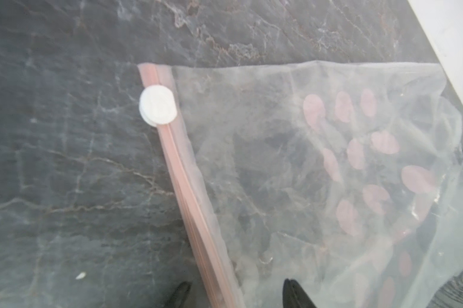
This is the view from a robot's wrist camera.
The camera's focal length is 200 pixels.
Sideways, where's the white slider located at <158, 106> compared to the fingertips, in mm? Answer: left 39
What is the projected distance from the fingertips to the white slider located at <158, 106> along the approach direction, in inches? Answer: 1.4
